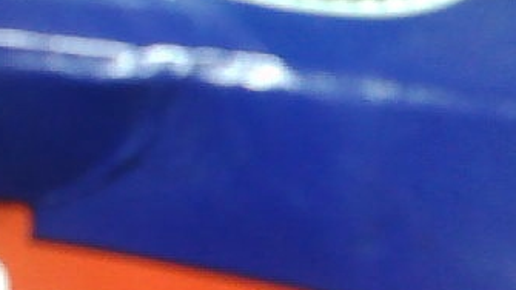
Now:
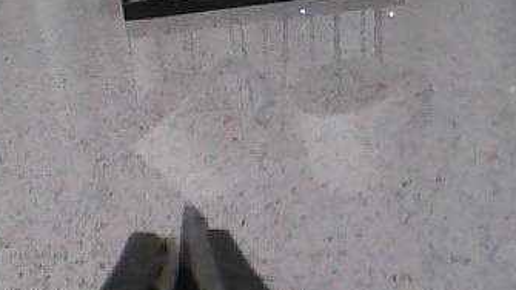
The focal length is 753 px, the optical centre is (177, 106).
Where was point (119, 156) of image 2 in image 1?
out of view
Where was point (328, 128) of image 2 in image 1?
out of view
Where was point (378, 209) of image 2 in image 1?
out of view
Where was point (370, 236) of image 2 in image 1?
out of view
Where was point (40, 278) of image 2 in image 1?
out of view
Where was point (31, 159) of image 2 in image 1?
out of view
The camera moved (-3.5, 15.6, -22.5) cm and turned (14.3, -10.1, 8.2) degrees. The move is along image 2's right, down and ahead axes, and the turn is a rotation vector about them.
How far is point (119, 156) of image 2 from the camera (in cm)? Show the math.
Same point in image 1: out of view, so can't triangulate
Depth by eye ≈ 37.4 cm
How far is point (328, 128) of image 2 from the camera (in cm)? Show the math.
Same point in image 1: out of view, so can't triangulate
Depth by eye ≈ 37.8 cm
